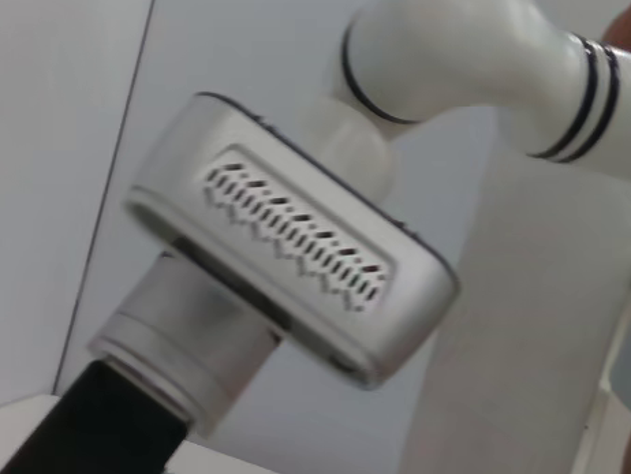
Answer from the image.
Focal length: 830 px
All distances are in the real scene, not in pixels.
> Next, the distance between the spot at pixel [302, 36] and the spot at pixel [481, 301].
around 98.5 centimeters
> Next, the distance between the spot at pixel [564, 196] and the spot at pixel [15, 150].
around 126.3 centimeters
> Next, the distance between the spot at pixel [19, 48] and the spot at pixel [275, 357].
around 39.9 centimeters
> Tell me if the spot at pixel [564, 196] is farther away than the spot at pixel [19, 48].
yep
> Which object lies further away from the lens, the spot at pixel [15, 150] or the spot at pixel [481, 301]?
the spot at pixel [481, 301]
